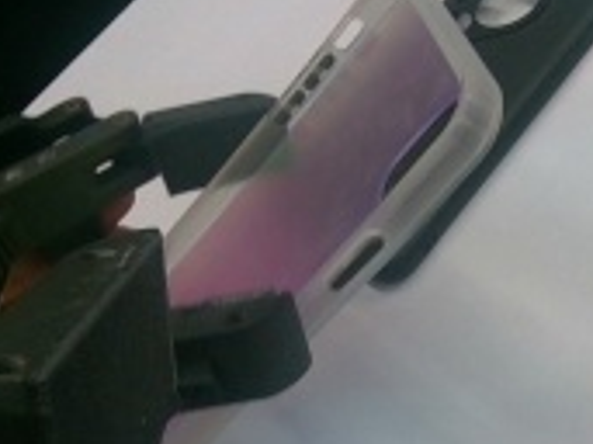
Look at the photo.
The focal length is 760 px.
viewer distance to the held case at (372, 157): 0.181 meters
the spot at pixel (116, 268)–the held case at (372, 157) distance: 0.100 meters
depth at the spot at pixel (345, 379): 0.266 meters
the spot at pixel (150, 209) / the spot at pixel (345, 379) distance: 0.160 meters
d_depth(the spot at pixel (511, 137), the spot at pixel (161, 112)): 0.066 meters
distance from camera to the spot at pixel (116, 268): 0.092 meters
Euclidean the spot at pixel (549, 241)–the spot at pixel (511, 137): 0.052 meters
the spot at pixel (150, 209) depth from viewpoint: 0.384 meters
